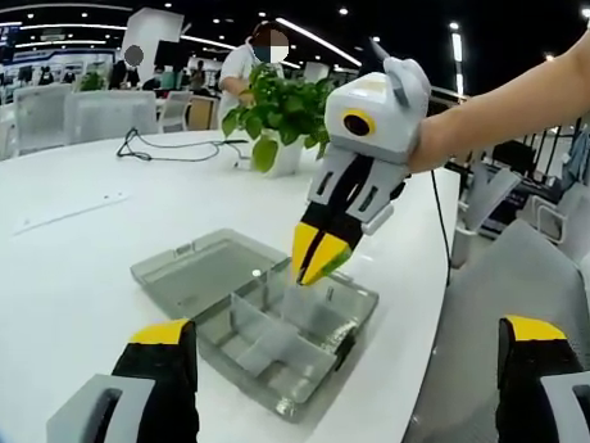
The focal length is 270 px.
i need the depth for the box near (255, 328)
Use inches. 9.3 in
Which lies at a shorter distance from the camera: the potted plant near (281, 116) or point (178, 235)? point (178, 235)
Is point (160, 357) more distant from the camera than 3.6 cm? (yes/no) yes
